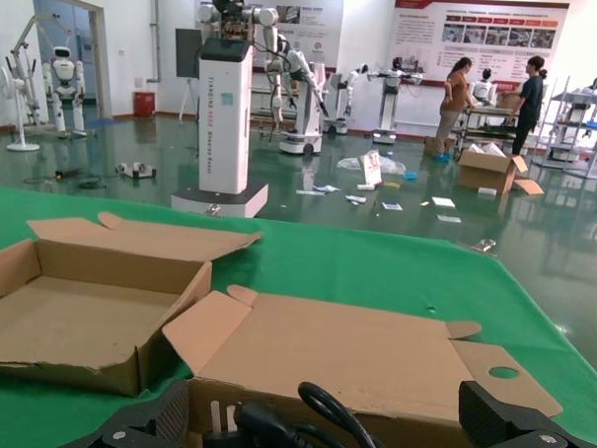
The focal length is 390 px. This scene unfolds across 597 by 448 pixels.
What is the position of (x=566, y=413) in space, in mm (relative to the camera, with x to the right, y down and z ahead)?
(252, 179, 360)

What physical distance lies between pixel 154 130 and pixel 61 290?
6254 mm

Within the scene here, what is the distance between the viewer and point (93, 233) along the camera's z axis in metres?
0.608

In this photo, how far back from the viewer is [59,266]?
51.0 centimetres

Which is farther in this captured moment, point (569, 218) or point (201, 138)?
point (569, 218)

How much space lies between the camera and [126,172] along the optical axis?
3916mm

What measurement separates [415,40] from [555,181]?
122.33 inches

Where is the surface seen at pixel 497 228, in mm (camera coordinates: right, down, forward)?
(1674, 38, 3248)

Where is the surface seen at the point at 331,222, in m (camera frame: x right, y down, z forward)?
(0.259, -0.011, 3.090)

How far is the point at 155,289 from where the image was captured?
502mm

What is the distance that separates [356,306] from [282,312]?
4.14 inches

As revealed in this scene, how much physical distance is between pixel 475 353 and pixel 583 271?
2.769m

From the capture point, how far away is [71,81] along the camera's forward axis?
5.222m

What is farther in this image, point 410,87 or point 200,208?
point 410,87

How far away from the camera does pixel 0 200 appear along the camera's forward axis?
2.517 ft

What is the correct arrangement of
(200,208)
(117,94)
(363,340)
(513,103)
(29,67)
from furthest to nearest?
(117,94), (513,103), (29,67), (200,208), (363,340)

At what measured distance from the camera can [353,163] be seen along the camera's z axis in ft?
16.930

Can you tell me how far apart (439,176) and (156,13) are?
218.36 inches

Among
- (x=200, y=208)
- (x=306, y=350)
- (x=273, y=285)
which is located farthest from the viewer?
(x=200, y=208)

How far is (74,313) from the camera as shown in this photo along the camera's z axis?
44.2 cm

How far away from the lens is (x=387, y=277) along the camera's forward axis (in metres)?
0.597

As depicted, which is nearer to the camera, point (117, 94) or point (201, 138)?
point (201, 138)

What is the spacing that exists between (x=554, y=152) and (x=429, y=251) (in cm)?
634.1
